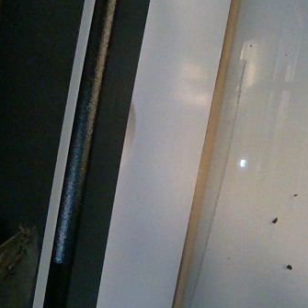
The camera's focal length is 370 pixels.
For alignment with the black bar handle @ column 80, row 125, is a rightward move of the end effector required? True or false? False.
